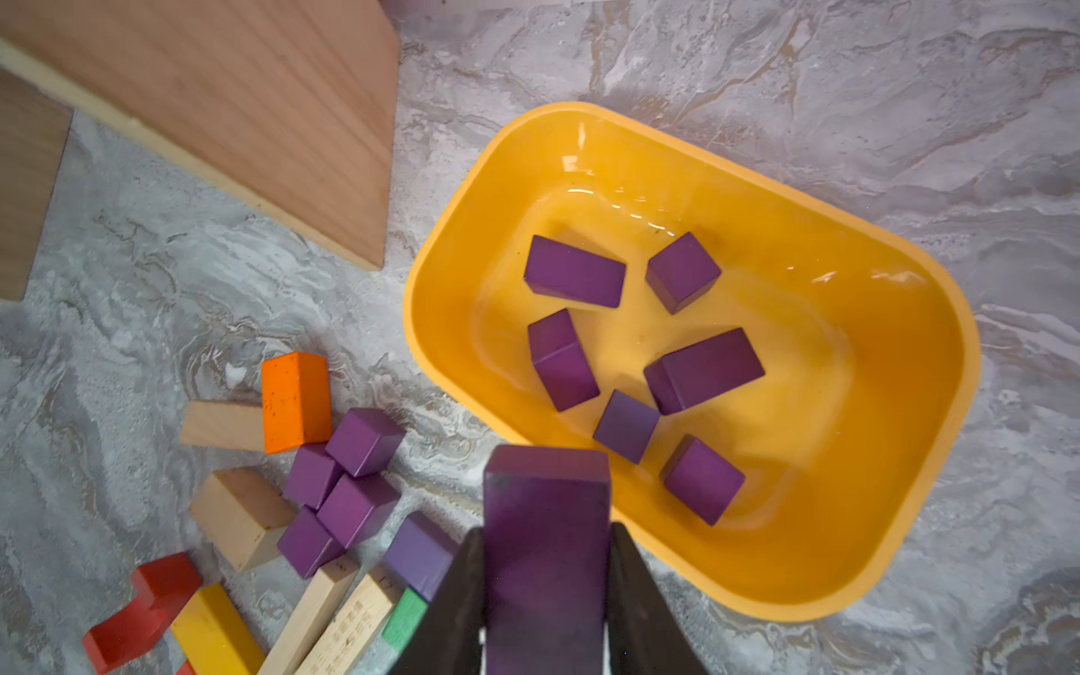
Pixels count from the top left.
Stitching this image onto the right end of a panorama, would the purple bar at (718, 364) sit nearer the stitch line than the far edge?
No.

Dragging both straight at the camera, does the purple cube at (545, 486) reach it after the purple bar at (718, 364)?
No.

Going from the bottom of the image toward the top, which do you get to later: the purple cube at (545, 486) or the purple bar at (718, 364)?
The purple bar.

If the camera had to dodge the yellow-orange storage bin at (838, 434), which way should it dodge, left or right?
Left.

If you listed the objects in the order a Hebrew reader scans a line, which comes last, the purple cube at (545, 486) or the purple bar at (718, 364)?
The purple cube.

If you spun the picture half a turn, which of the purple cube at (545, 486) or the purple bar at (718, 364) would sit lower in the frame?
The purple bar.

